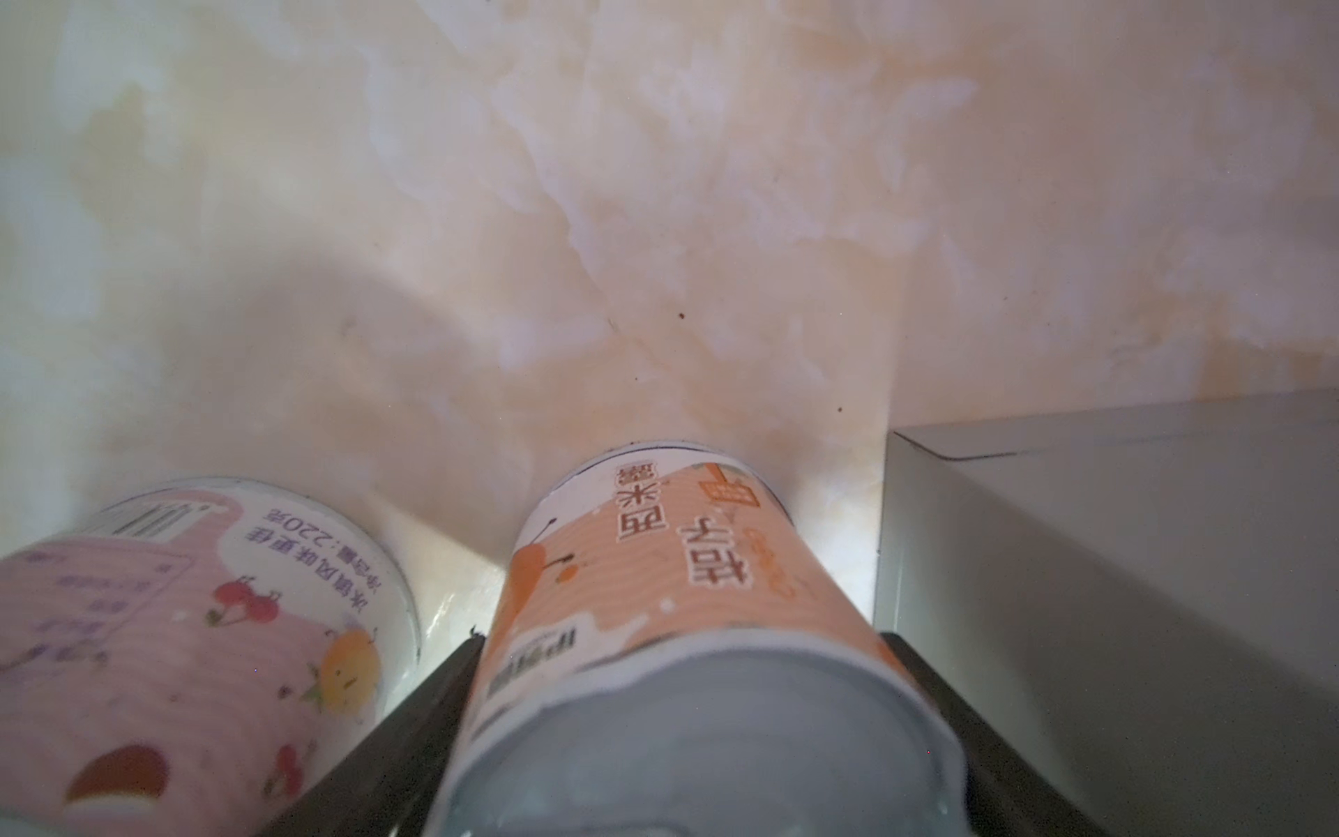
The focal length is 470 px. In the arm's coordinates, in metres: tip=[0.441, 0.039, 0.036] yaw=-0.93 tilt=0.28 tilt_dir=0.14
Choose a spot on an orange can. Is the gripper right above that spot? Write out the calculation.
Orange can: pixel (675, 623)
Spot straight below the gripper: (658, 587)
Offset right in the image ≈ -0.004 m
Offset up in the image ≈ 0.033 m (measured in the arm's xy plane; from this camera angle, the point appears below the landing spot)
Image right, in the arm's axes = (cos(yaw), sin(yaw)) = (cos(-0.93), sin(-0.93)) = (0.598, -0.802)
Image up, in the arm's axes = (-sin(yaw), cos(yaw)) = (0.802, 0.598)
Move = offset right × image right + offset up × image up = -0.004 × (0.598, -0.802) + 0.033 × (0.802, 0.598) = (0.024, 0.023) m
Goal = tip + move = (0.441, 0.039) + (0.024, 0.023) = (0.465, 0.062) m
Length of the move = √(0.024² + 0.023²) = 0.033 m
Lined up (within 0.02 m)? 0.033 ≥ 0.02, so no
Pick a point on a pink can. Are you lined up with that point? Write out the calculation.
Pink can: pixel (182, 638)
Spot straight below the gripper: (658, 587)
Offset right in the image ≈ -0.073 m
Offset up in the image ≈ 0.024 m (measured in the arm's xy plane; from this camera angle, the point appears below the landing spot)
Image right, in the arm's axes = (cos(yaw), sin(yaw)) = (cos(-0.93), sin(-0.93)) = (0.598, -0.802)
Image up, in the arm's axes = (-sin(yaw), cos(yaw)) = (0.802, 0.598)
Move = offset right × image right + offset up × image up = -0.073 × (0.598, -0.802) + 0.024 × (0.802, 0.598) = (-0.024, 0.073) m
Goal = tip + move = (0.441, 0.039) + (-0.024, 0.073) = (0.417, 0.112) m
Length of the move = √((-0.024)² + 0.073²) = 0.077 m
Lined up (within 0.02 m)? 0.077 ≥ 0.02, so no
